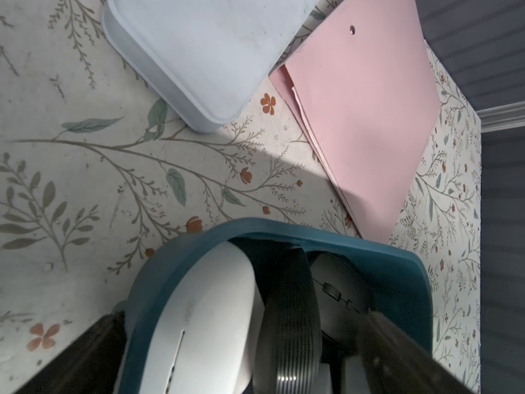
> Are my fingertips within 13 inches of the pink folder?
yes
